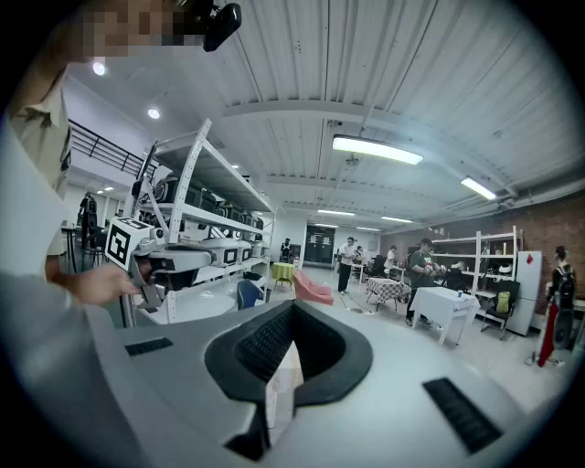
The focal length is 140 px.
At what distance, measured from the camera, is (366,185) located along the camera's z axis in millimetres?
2991

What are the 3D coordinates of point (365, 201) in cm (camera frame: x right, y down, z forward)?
(224.3, -99.9, 406.9)

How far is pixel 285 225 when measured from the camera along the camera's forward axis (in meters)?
5.635

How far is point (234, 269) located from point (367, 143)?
1.995 meters

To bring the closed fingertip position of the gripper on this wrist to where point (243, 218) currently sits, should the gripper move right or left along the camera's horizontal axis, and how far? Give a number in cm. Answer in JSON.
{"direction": "left", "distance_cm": 63.8}

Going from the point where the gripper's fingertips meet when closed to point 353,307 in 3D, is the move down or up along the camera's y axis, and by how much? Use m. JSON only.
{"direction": "down", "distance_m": 1.698}

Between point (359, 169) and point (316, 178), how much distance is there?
3.334ft

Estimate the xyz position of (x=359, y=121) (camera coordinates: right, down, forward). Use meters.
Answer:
(0.707, -1.223, 1.179)

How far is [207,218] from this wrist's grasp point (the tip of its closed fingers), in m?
0.937

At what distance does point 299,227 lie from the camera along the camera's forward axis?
5.606 m

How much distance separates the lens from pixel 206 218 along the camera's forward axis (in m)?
0.818

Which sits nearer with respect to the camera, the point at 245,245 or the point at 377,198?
the point at 245,245

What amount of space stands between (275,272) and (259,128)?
10.551 ft

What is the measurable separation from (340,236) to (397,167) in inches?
155.59

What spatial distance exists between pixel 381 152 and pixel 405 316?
325.0 centimetres

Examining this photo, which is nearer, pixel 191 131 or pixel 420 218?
pixel 191 131

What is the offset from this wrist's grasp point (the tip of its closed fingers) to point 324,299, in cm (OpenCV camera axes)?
(43.1, 92.1, 176.7)

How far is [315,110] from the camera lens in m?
1.165

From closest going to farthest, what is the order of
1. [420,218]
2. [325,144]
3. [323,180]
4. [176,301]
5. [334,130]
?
[176,301] → [334,130] → [325,144] → [323,180] → [420,218]

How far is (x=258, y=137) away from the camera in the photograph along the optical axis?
1.956 meters

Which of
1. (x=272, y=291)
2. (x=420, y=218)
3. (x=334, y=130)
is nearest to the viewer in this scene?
(x=334, y=130)

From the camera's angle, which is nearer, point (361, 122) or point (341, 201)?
point (361, 122)

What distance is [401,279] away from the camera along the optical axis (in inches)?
184.16

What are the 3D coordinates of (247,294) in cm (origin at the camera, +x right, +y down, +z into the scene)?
(-55.5, 72.2, 147.4)

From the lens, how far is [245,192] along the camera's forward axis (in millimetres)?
1559

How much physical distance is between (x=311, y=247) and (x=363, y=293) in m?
2.875

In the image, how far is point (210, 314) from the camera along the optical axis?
95.9 cm
